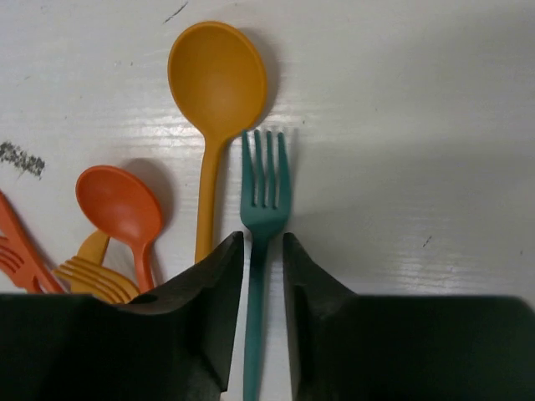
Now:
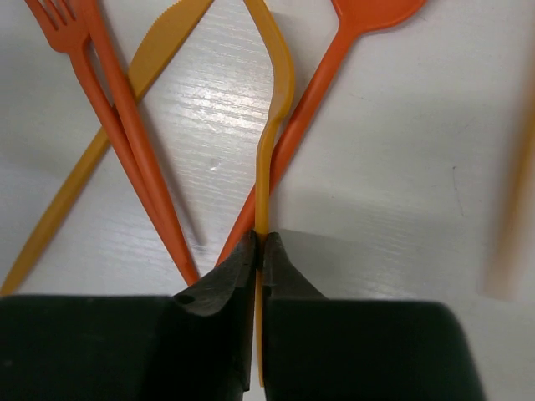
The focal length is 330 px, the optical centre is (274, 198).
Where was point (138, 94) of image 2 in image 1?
hidden
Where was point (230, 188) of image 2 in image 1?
hidden
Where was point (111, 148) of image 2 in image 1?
hidden
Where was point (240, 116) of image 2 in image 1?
hidden
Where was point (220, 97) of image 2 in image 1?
hidden
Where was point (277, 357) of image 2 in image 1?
on the gripper
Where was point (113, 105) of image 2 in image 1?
hidden
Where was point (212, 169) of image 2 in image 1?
hidden
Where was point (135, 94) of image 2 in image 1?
hidden
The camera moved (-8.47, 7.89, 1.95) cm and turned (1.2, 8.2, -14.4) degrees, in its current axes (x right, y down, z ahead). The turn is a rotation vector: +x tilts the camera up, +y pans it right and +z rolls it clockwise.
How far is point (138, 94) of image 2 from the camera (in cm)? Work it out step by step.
Match in image 1: hidden, so can't triangulate
Depth by eye: about 14.6 cm
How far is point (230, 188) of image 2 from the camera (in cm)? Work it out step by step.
Match in image 1: hidden, so can't triangulate
Depth by eye: about 15.1 cm
